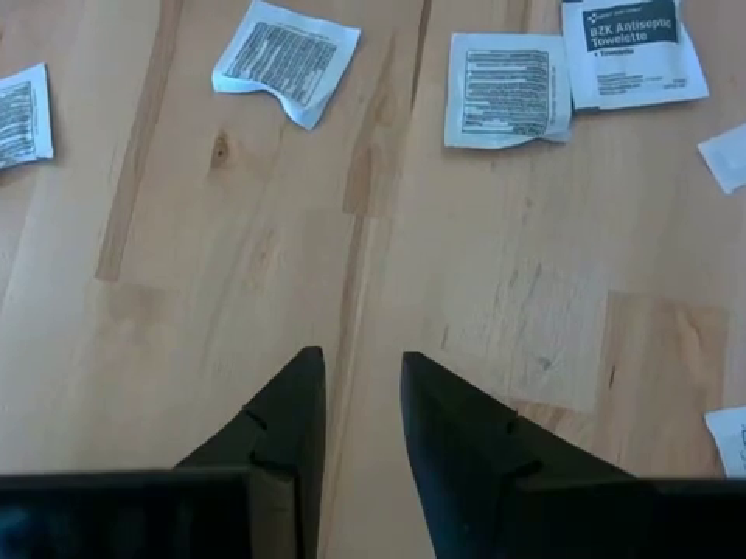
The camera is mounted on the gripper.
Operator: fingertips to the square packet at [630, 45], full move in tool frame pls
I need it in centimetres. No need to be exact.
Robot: Right: 12 cm, then up: 8 cm, then forward: 13 cm
